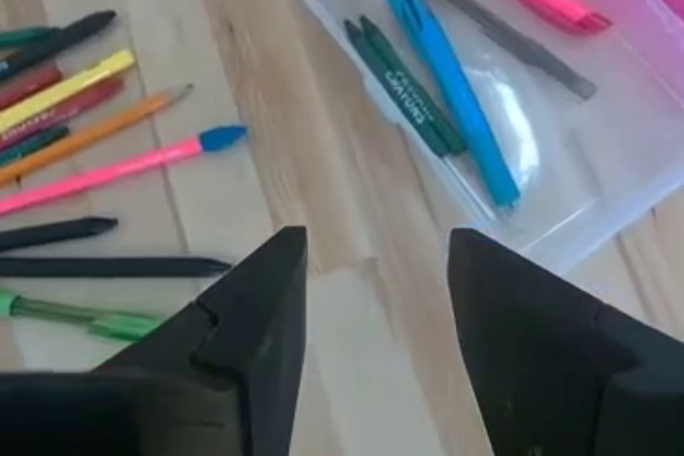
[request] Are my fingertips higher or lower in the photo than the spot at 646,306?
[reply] higher
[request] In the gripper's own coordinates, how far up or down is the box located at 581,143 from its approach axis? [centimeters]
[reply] down: 4.8
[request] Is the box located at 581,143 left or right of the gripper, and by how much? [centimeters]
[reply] right: 11.8
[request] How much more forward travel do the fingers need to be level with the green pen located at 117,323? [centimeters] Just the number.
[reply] 14.5
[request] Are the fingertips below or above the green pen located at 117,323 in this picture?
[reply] above
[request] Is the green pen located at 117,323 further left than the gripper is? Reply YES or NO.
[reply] YES
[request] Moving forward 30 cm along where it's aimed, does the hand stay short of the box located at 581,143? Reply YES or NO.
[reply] NO
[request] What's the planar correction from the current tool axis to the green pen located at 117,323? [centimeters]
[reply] left: 11.0 / down: 12.6
